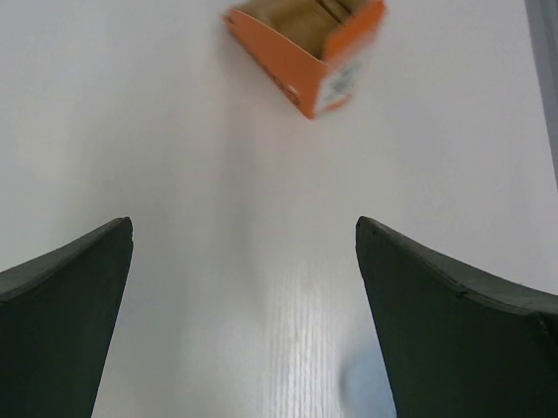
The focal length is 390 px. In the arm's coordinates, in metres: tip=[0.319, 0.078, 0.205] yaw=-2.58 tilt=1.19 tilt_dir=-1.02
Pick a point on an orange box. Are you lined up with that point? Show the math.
Orange box: at (318, 85)
Going straight down, the gripper lands at: (240, 268)
Gap right in the picture ≈ 0.055 m
Gap up in the picture ≈ 0.118 m
Picture right, in the arm's axes = (cos(yaw), sin(yaw)) = (cos(-2.58), sin(-2.58)) = (-0.846, -0.533)
Picture up, in the arm's axes = (-sin(yaw), cos(yaw)) = (0.533, -0.846)
Move = gap right * picture right + gap up * picture up = 0.055 * (-0.846, -0.533) + 0.118 * (0.533, -0.846) = (0.016, -0.129) m
Target = tip + move = (0.319, 0.078) + (0.016, -0.129) = (0.335, -0.051) m
Distance to move = sqrt(0.016^2 + (-0.129)^2) = 0.130 m
Lined up (within 0.02 m)? 0.130 >= 0.02, so no
